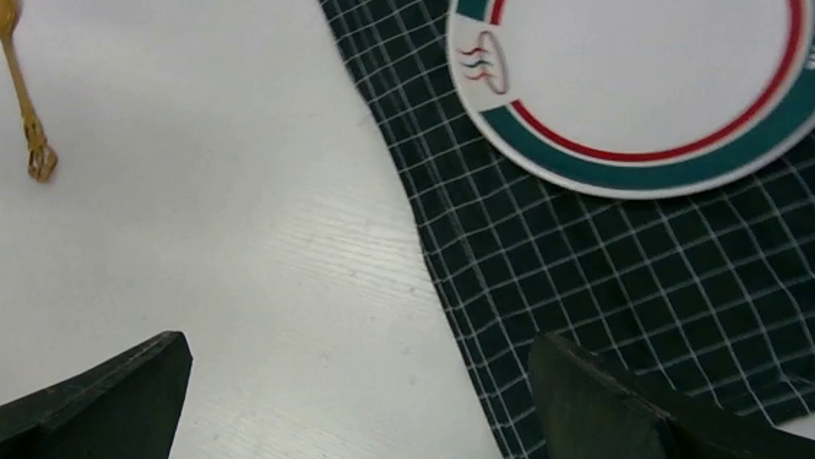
For the fingertips to be even with the plate at [636, 58], the arm must advance 20.8 centimetres.
The distance from the fingertips to the cloth at [697, 290] is 21.8 centimetres.
Measured sideways from the fingers, the position of the plate at [636, 58] is 15.3 centimetres right.
